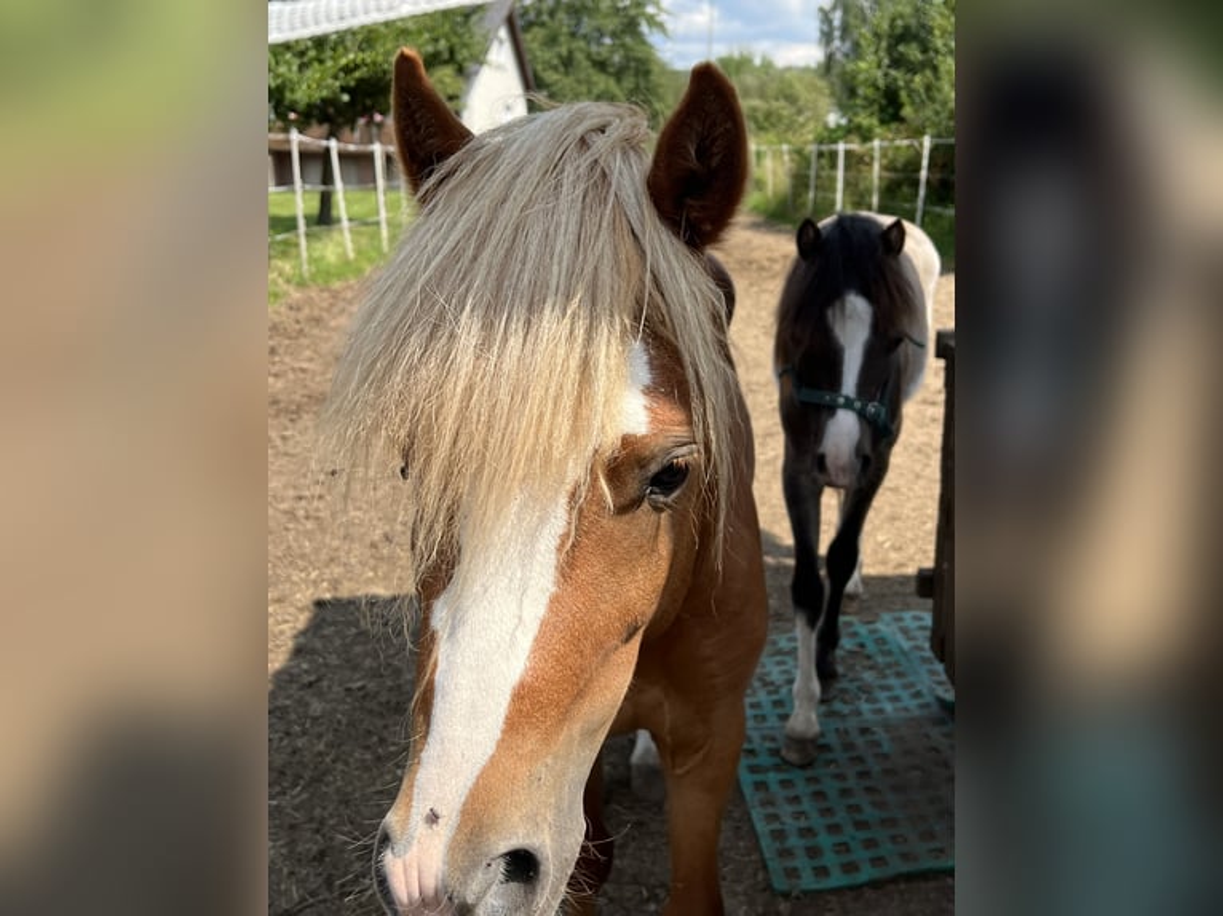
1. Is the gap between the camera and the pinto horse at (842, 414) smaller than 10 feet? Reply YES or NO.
YES
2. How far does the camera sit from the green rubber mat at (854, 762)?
roughly 7.0 feet
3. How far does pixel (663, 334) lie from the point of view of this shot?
roughly 3.9 feet
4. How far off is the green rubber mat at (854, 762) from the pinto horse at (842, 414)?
roughly 2.4 feet
